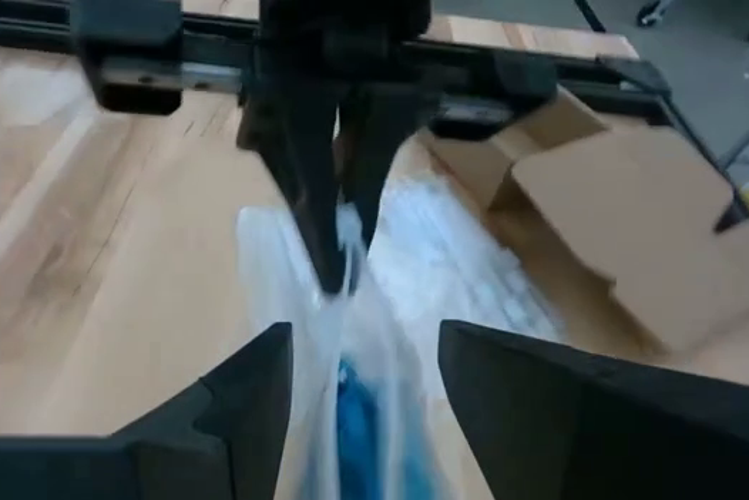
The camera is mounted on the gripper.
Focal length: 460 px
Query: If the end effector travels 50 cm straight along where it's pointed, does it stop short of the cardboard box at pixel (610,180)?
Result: no
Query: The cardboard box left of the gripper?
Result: no
